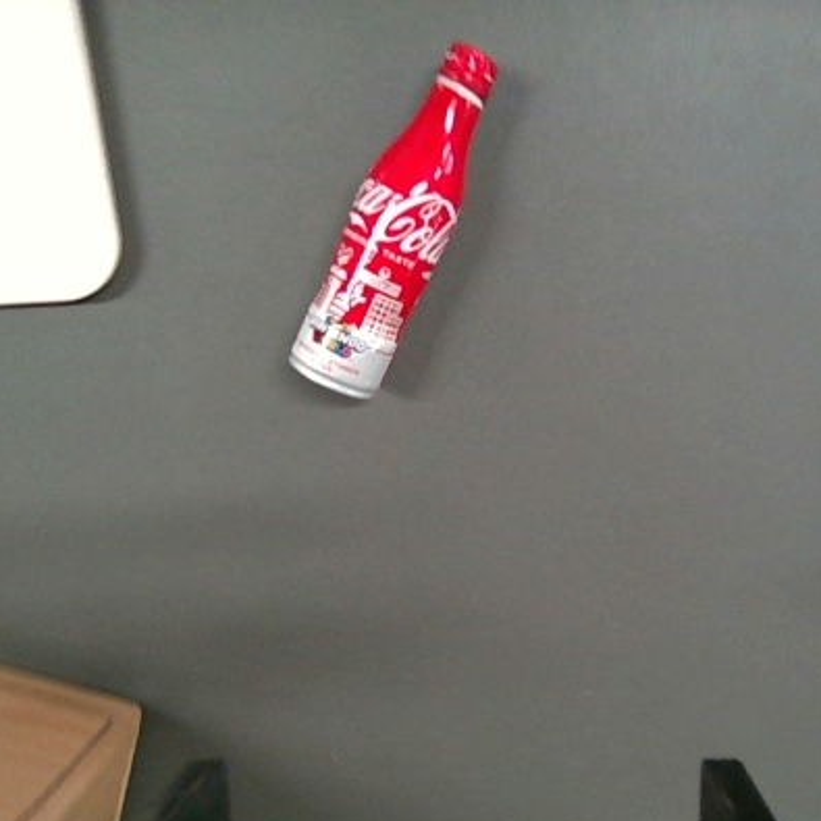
Aligning with the bottle. Lateral correction? Vertical correction in centimeters? No need to be exact.
Answer:
4 centimeters to the left, then 17 centimeters up
How far does the hand have to reach forward to get level with the bottle in centimeters? No need to be exact.
Answer:
27 centimeters
